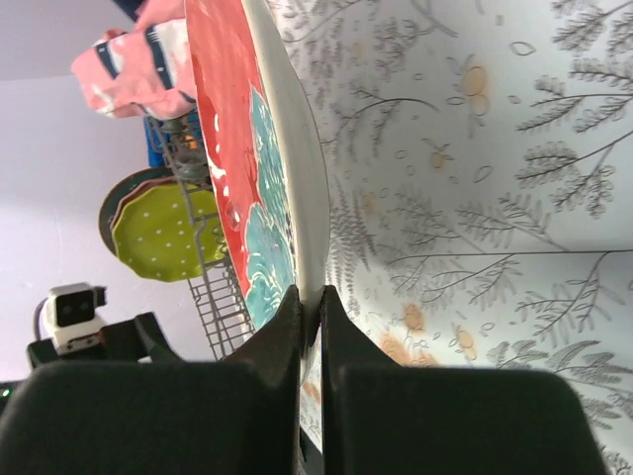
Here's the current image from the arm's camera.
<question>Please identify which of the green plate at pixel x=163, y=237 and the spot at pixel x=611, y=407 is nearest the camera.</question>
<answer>spot at pixel x=611, y=407</answer>
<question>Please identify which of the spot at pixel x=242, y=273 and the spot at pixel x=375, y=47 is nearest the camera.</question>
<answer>spot at pixel x=375, y=47</answer>
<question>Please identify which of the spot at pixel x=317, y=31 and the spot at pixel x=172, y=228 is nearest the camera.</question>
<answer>spot at pixel x=317, y=31</answer>
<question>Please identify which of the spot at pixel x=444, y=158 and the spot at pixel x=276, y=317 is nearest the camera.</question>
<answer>spot at pixel x=276, y=317</answer>
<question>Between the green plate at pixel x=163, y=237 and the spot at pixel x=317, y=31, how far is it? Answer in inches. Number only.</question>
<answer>19.1</answer>
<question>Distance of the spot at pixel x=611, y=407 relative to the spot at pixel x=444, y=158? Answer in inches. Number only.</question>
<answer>4.8</answer>
